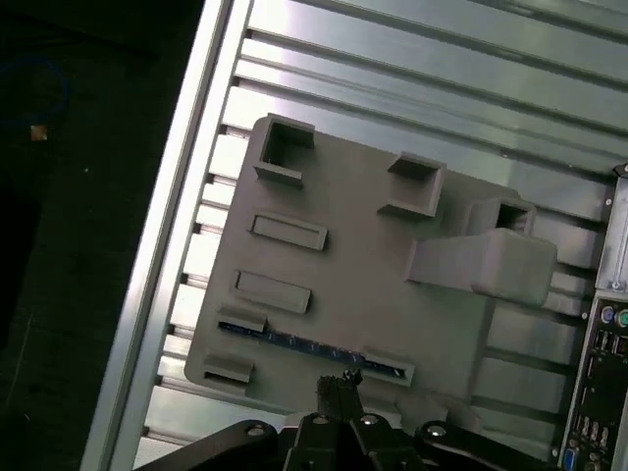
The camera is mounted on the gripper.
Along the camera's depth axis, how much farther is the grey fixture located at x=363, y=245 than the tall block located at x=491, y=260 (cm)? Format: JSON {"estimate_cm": 13.3}
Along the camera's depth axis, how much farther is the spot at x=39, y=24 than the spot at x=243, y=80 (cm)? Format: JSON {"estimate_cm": 73.6}
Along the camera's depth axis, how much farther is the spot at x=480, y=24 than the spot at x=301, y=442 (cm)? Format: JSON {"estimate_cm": 21.1}
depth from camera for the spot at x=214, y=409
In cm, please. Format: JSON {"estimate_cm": 29.2}
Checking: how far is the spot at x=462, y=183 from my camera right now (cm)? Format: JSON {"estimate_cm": 30.0}
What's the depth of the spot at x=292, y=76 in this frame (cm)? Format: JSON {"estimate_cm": 30.4}
